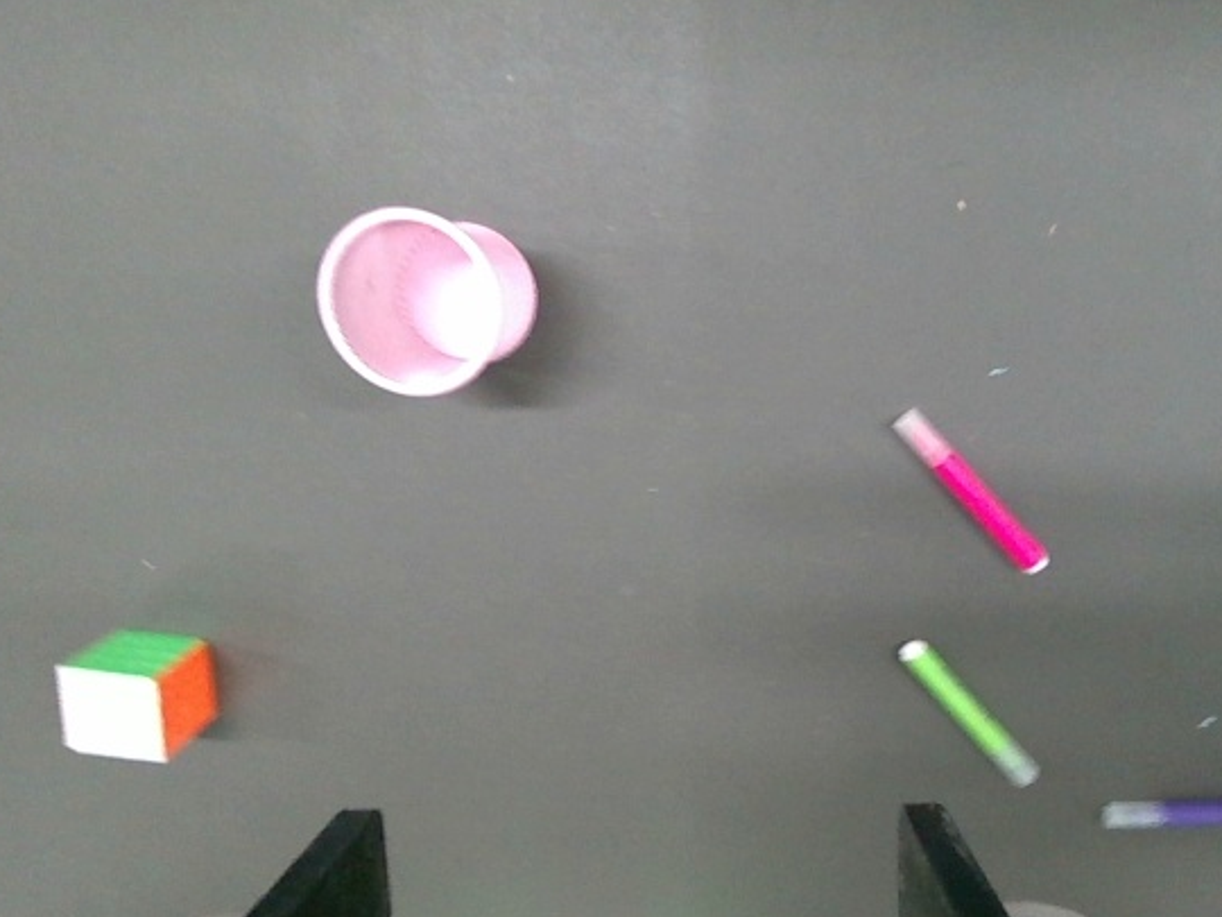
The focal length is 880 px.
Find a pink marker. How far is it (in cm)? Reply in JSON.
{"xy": [1019, 544], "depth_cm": 54.5}
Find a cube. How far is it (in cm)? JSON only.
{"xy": [139, 693], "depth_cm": 54.9}
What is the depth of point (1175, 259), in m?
0.499
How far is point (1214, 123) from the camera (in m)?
0.477
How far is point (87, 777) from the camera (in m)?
0.642
